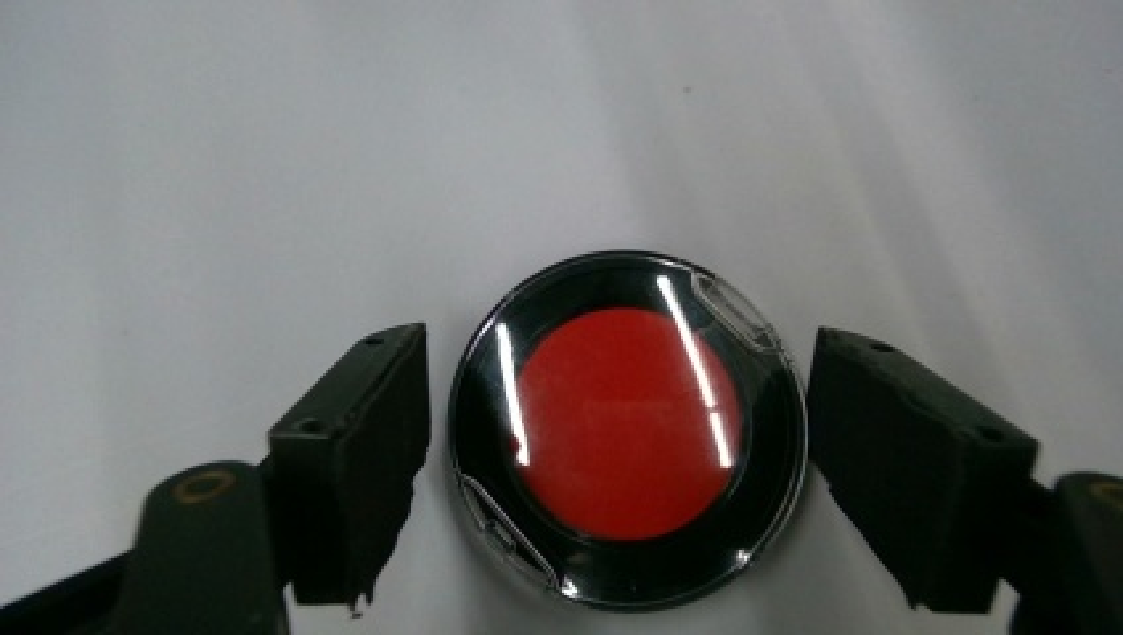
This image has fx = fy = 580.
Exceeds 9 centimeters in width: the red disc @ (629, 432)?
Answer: no
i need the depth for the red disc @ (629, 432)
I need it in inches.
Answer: Depth: 3.9 inches.
